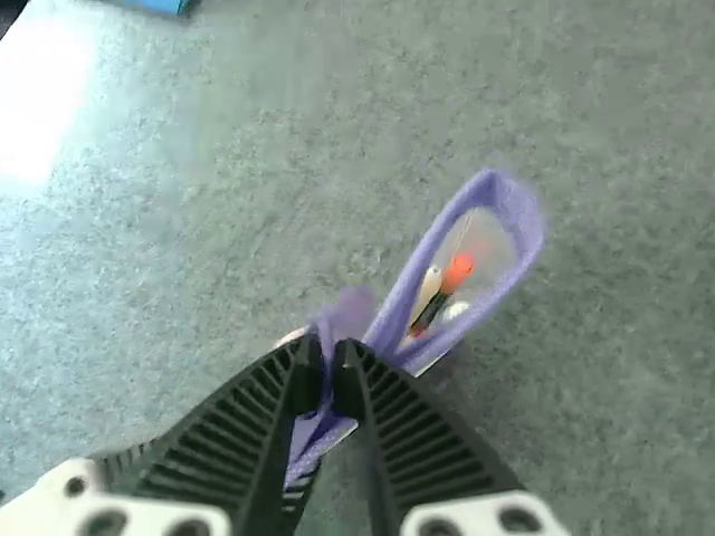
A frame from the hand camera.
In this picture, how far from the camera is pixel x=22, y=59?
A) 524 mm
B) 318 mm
A) 524 mm
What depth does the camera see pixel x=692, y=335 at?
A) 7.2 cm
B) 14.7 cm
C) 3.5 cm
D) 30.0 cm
D) 30.0 cm
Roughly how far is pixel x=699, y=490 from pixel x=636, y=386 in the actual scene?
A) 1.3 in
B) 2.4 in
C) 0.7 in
B) 2.4 in
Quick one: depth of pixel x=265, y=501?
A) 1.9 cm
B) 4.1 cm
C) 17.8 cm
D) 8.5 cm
D) 8.5 cm
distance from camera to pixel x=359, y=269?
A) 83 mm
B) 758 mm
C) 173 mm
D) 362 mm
D) 362 mm
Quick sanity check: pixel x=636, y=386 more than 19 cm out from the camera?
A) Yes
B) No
A) Yes
